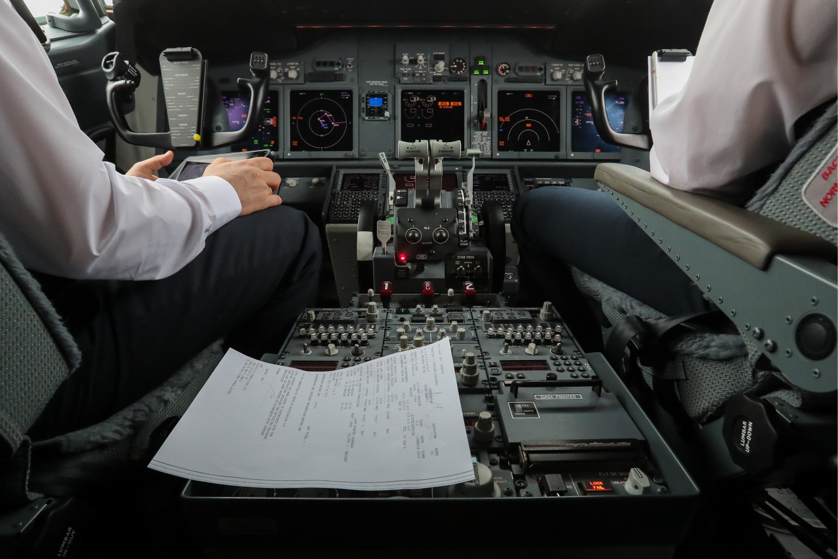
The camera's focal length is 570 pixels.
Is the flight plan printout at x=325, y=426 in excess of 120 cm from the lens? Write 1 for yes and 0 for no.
0
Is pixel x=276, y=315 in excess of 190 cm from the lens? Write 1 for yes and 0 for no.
0
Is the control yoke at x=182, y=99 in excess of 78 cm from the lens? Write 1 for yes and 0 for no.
1
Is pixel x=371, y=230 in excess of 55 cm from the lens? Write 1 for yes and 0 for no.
1
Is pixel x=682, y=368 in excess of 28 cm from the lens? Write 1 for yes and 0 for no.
1
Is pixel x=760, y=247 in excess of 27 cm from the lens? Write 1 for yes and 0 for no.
1
